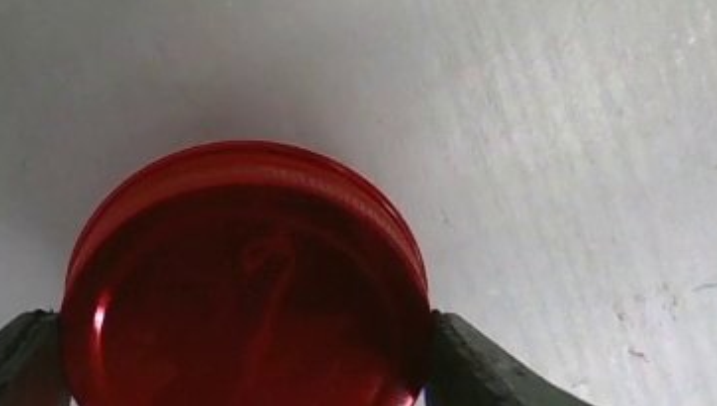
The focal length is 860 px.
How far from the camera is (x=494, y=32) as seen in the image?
0.508 feet

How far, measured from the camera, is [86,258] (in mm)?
134

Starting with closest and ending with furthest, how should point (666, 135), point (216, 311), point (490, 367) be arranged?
point (490, 367)
point (216, 311)
point (666, 135)

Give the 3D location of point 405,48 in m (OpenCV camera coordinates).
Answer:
(0.008, -0.027, 0.154)

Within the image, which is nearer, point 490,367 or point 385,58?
point 490,367

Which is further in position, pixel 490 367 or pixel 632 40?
pixel 632 40

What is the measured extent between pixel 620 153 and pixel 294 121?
61 millimetres

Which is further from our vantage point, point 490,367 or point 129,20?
point 129,20

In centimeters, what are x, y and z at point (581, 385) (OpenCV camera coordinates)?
(4.6, 3.8, 18.5)

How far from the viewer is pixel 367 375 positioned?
0.478ft

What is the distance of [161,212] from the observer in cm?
13.3

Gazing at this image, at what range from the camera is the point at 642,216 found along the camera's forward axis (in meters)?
0.171

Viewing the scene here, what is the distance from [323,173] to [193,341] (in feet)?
0.116

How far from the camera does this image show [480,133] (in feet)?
0.530

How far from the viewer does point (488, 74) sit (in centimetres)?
15.7

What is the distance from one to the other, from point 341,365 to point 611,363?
67 mm

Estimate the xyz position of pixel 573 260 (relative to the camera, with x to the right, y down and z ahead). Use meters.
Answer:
(0.041, 0.011, 0.173)

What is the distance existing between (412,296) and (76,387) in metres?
0.058

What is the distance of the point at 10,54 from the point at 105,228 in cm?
3.9

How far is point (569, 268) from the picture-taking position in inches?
6.85

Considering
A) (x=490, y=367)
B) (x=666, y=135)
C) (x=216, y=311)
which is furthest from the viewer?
(x=666, y=135)

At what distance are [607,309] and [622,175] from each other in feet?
0.094

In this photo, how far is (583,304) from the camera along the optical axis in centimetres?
17.7
